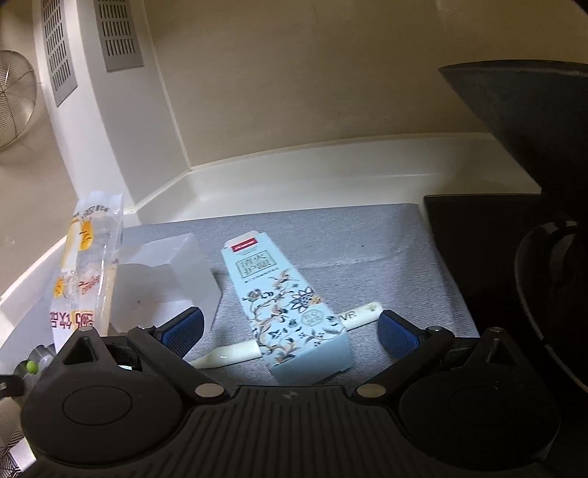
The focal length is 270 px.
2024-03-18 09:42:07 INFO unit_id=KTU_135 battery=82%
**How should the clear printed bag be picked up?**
Pinch it gently to avoid tearing it.

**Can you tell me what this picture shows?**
A black gripper reaches toward a pale blue box with a floral pattern and a pale stick-like item on a grey cloth, with a white box and a clear printed bag to the left.

**Is the gap between the camera and the point at x=235, y=353 smaller than 3 inches?**
No.

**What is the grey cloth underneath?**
The grey cloth is under the floral-patterned box and the pale stick-like item.

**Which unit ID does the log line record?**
The log line records unit ID KTU_135.

